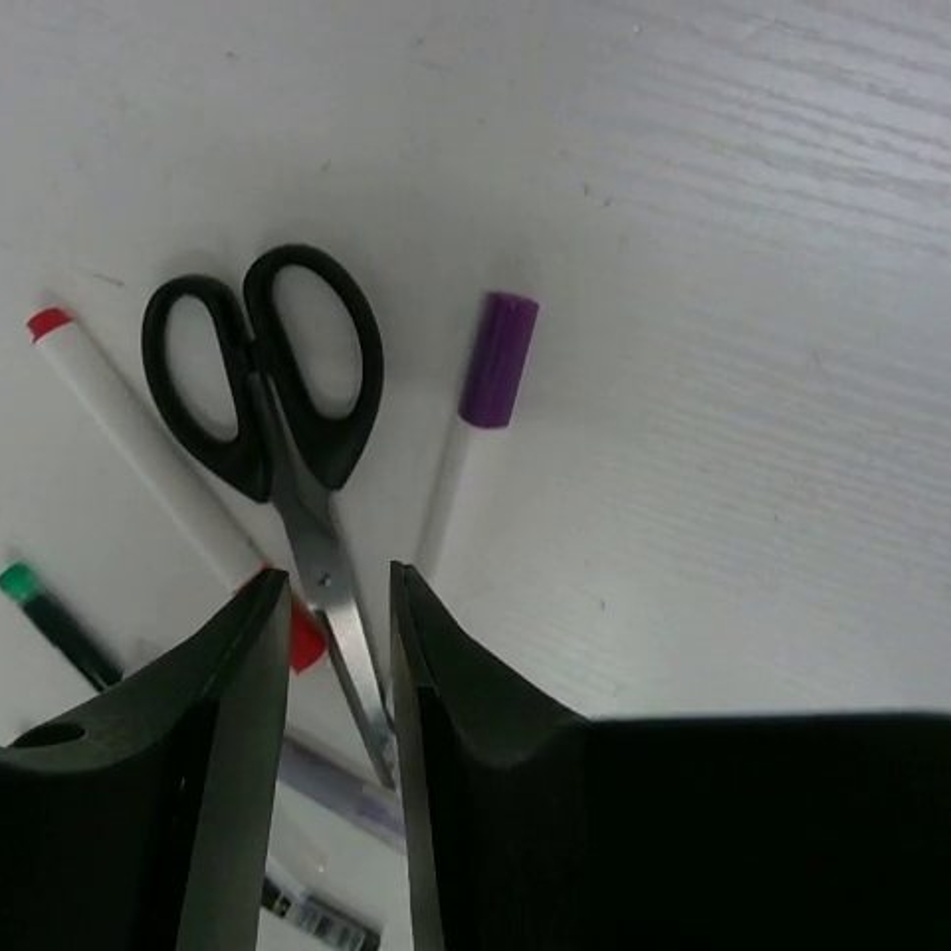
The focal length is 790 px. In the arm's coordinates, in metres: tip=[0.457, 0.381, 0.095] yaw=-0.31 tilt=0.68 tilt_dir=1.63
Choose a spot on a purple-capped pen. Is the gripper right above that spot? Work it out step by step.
Purple-capped pen: pixel (474, 440)
Where the gripper would land: (411, 500)
Error right in the picture ≈ 0.017 m
Error up in the picture ≈ 0.017 m
Picture right, in the arm's axes = (cos(yaw), sin(yaw)) = (cos(-0.31), sin(-0.31)) = (0.952, -0.305)
Picture up, in the arm's axes = (-sin(yaw), cos(yaw)) = (0.305, 0.952)
Move = error right × picture right + error up × picture up = 0.017 × (0.952, -0.305) + 0.017 × (0.305, 0.952) = (0.021, 0.011) m
New position = tip + move = (0.457, 0.381) + (0.021, 0.011) = (0.478, 0.392) m
Length of the move = √(0.021² + 0.011²) = 0.024 m
Lined up (within 0.02 m)? 0.024 ≥ 0.02, so no
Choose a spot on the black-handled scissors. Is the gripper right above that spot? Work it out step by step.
Black-handled scissors: pixel (290, 454)
Where the gripper would land: (411, 500)
Error right in the picture ≈ -0.032 m
Error up in the picture ≈ 0.011 m
Picture right, in the arm's axes = (cos(yaw), sin(yaw)) = (cos(-0.31), sin(-0.31)) = (0.952, -0.305)
Picture up, in the arm's axes = (-sin(yaw), cos(yaw)) = (0.305, 0.952)
Move = error right × picture right + error up × picture up = -0.032 × (0.952, -0.305) + 0.011 × (0.305, 0.952) = (-0.027, 0.020) m
New position = tip + move = (0.457, 0.381) + (-0.027, 0.020) = (0.430, 0.401) m
Length of the move = √((-0.027)² + 0.020²) = 0.034 m
Lined up (within 0.02 m)? 0.034 ≥ 0.02, so no
